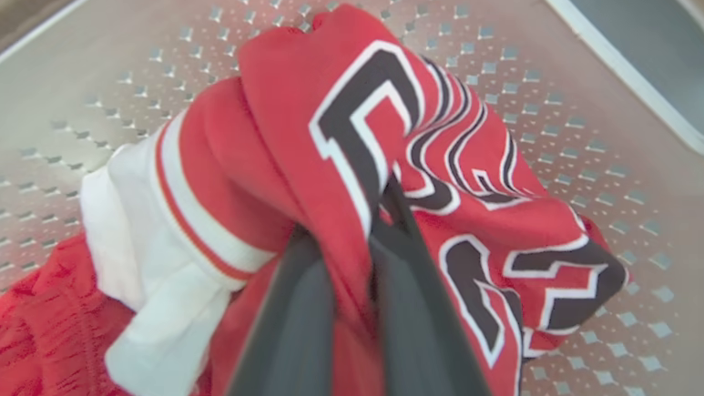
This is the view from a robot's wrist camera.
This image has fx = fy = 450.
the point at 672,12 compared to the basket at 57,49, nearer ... the basket at 57,49
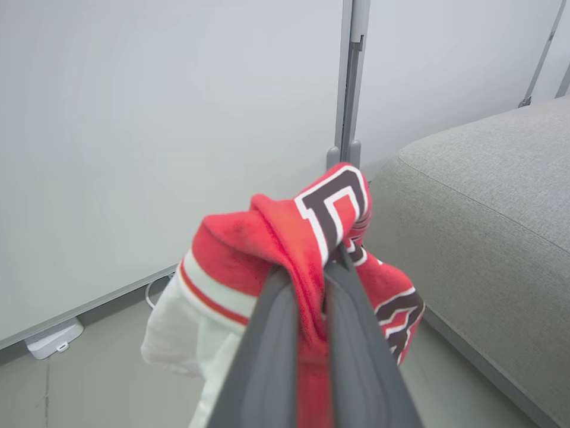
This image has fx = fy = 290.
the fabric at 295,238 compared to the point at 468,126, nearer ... the fabric at 295,238
